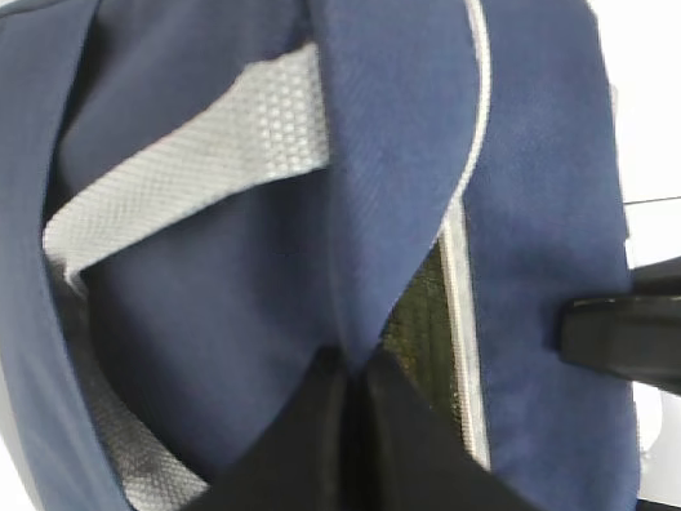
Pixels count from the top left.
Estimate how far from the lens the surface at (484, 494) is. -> It's about 7.1 cm away.
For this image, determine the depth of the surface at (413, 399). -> The depth is 9.7 cm.
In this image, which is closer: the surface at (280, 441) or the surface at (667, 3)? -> The surface at (280, 441), I think.
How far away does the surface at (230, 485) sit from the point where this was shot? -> It's roughly 7.2 cm from the lens.
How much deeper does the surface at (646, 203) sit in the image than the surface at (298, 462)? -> Roughly 53.7 cm.
